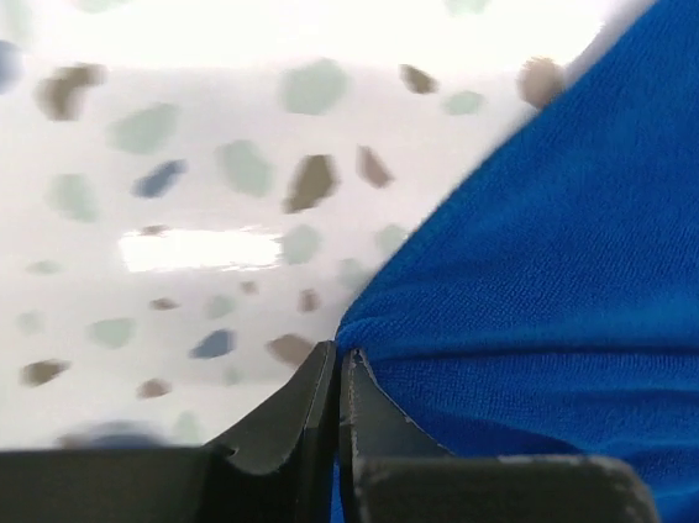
closest between the point at 541,294 and the point at 394,415 ... The point at 394,415.
the point at 583,315 depth estimate ... 14.9 cm.
the point at 53,69 depth estimate ... 13.9 cm.
